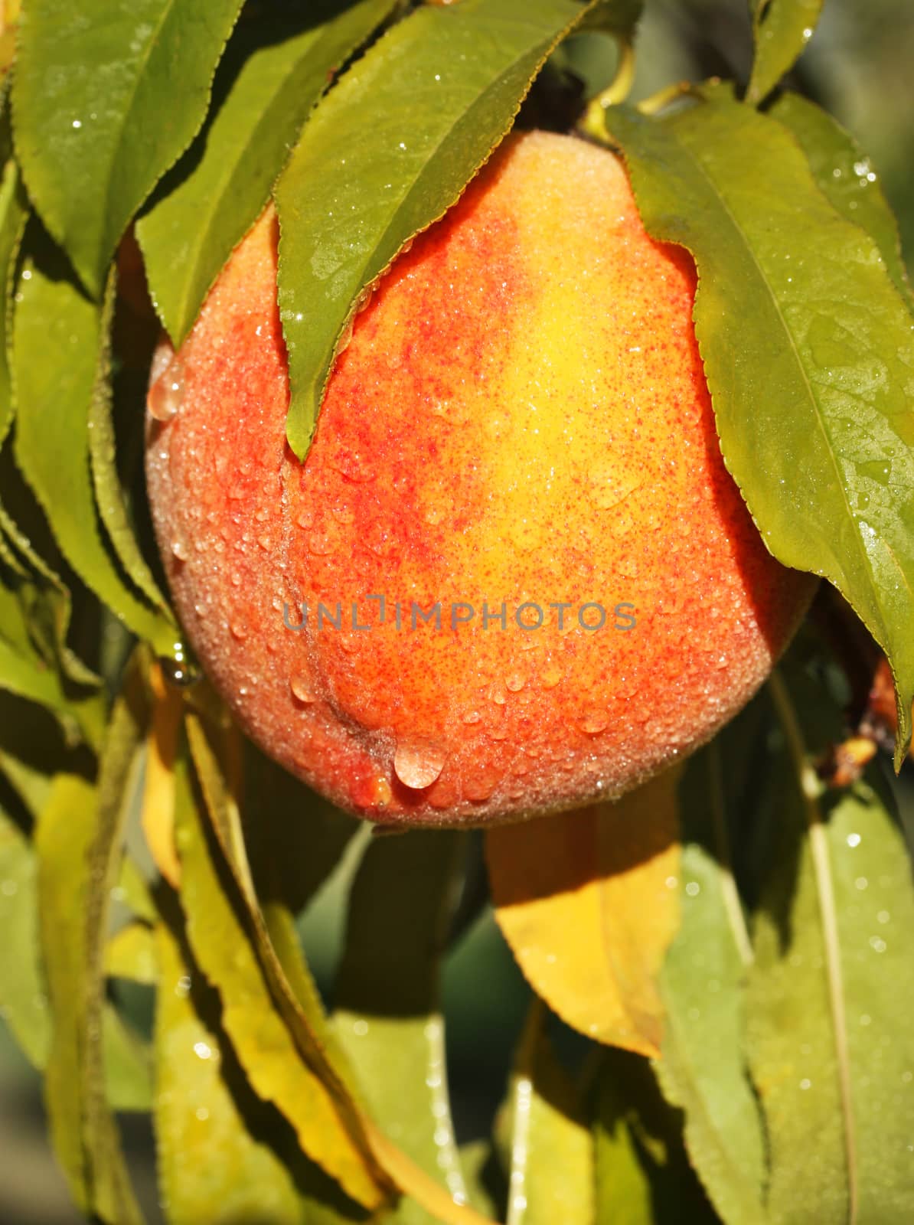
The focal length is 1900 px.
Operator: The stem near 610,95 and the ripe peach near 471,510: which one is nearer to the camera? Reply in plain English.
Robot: Of the stem near 610,95 and the ripe peach near 471,510, nearest the camera position is the ripe peach.
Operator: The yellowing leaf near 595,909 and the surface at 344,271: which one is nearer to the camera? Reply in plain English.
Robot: Of the yellowing leaf near 595,909 and the surface at 344,271, nearest the camera position is the surface at 344,271.
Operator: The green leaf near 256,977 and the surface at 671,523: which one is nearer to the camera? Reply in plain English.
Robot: Of the green leaf near 256,977 and the surface at 671,523, nearest the camera position is the surface at 671,523.
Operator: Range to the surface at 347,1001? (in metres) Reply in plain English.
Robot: The distance from the camera to the surface at 347,1001 is 0.261 metres.
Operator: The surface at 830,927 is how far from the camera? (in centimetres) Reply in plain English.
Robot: The depth of the surface at 830,927 is 24.3 centimetres.
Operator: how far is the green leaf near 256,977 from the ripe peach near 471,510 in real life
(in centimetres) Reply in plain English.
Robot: The ripe peach near 471,510 and the green leaf near 256,977 are 6.7 centimetres apart.
